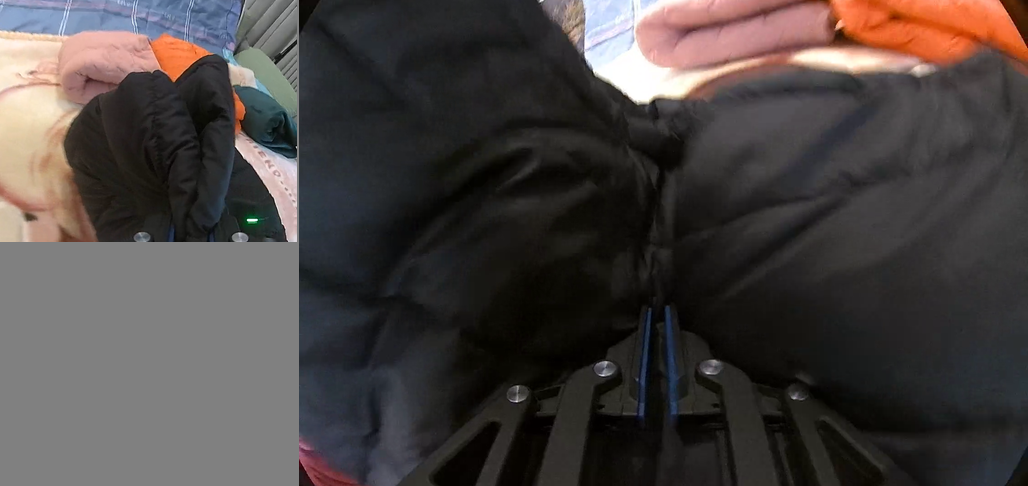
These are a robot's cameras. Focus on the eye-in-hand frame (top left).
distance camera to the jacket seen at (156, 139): 11.5 centimetres
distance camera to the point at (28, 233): 21.7 centimetres
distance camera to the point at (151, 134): 11.7 centimetres
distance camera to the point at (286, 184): 45.4 centimetres
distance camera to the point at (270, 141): 53.0 centimetres
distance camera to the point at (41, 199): 25.7 centimetres
